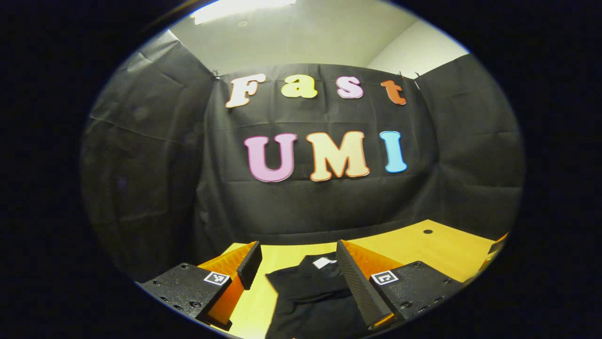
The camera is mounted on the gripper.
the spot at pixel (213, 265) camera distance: 7.6 cm
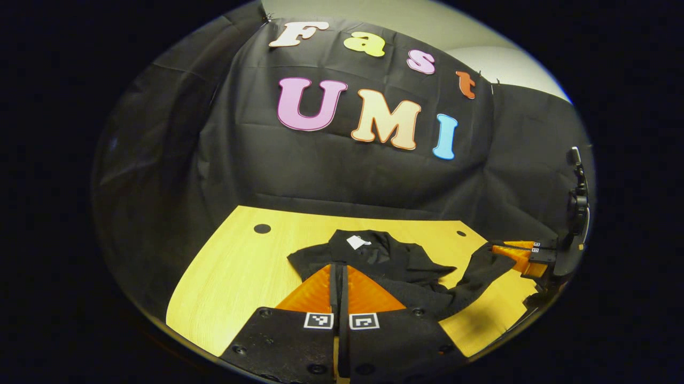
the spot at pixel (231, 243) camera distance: 35.3 cm
